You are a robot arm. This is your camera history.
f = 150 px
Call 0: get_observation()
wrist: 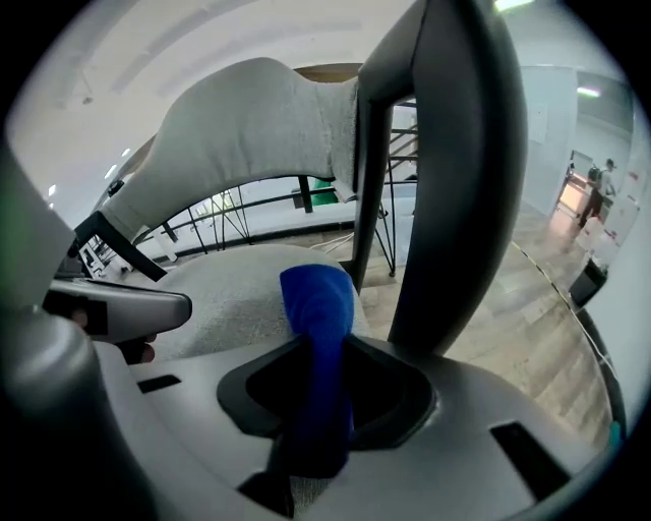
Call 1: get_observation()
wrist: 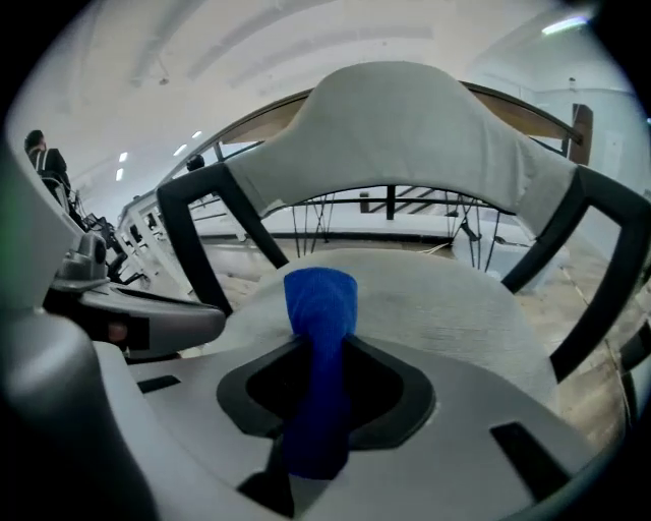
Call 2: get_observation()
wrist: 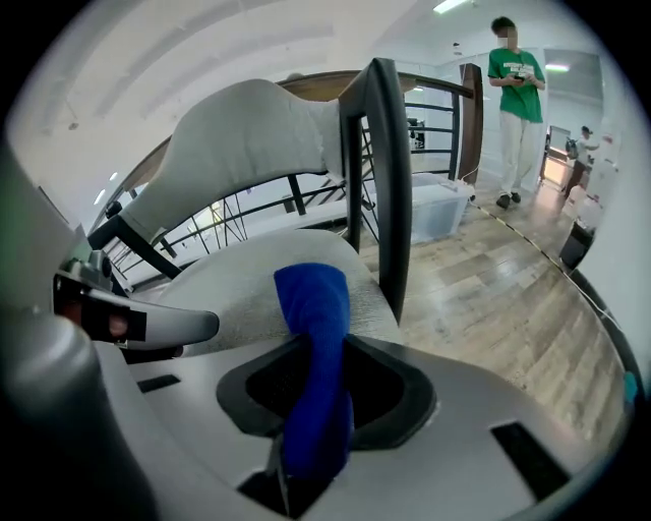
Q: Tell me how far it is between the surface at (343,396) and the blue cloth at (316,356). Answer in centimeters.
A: about 3 cm
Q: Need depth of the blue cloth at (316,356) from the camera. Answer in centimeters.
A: about 9 cm
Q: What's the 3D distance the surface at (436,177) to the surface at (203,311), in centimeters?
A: about 139 cm
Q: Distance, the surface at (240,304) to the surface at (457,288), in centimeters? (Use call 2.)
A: about 78 cm
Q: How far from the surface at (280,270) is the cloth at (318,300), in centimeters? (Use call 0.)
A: about 10 cm
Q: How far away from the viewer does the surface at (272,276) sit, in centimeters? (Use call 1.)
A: about 26 cm
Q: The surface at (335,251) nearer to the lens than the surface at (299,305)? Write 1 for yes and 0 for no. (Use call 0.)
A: 0
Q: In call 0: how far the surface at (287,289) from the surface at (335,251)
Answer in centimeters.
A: about 77 cm
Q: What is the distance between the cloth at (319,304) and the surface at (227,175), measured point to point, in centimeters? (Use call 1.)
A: about 23 cm
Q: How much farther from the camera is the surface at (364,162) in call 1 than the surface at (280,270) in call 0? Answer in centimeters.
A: 7 cm
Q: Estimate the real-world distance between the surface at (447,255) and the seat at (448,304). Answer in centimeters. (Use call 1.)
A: about 88 cm
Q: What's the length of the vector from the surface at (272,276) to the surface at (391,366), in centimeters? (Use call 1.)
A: about 24 cm
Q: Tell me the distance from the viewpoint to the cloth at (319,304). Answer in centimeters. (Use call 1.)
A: about 11 cm
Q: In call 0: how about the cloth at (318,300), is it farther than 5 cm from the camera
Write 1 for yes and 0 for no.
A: 1
